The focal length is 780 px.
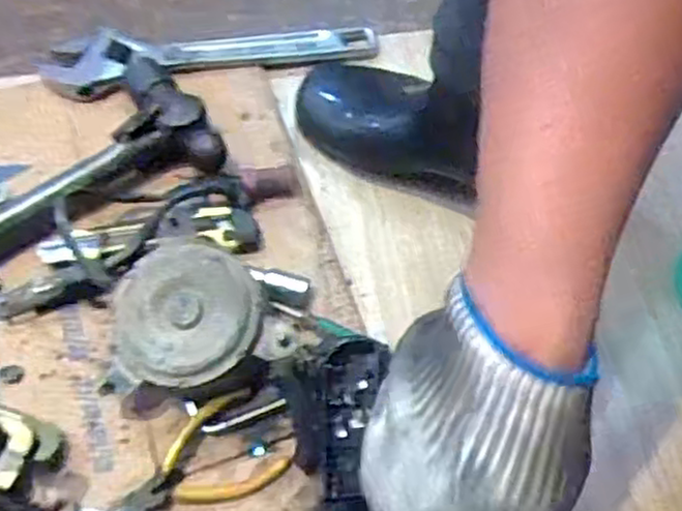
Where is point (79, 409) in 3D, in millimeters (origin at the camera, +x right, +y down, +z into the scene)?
(-185, 109, 561)

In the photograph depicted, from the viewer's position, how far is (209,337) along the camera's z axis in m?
0.516

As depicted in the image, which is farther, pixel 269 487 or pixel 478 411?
pixel 269 487

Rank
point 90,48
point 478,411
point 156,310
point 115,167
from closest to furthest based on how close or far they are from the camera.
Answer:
point 478,411, point 156,310, point 115,167, point 90,48

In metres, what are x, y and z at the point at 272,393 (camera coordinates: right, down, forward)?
(-0.049, 0.099, 0.564)

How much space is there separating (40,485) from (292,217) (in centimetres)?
26.5

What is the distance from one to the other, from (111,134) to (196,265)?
0.536ft

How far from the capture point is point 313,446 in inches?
20.44

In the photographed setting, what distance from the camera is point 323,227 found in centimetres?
63.7

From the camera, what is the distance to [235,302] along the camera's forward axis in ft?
1.724

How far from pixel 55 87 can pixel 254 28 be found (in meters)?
0.186

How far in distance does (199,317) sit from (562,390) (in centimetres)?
30.6

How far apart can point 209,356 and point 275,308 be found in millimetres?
98

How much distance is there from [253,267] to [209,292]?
0.084 metres

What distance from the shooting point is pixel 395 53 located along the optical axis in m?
0.716

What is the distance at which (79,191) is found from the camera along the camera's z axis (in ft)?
1.940

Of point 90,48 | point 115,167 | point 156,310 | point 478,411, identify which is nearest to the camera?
point 478,411

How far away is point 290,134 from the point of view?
0.675 meters

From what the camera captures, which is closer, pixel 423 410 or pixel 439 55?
pixel 423 410

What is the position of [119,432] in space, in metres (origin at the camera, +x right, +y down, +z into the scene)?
(-0.154, 0.124, 0.554)

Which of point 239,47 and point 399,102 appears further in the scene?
point 239,47

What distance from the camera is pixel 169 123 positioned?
61.4 centimetres

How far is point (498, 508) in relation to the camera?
0.921 ft
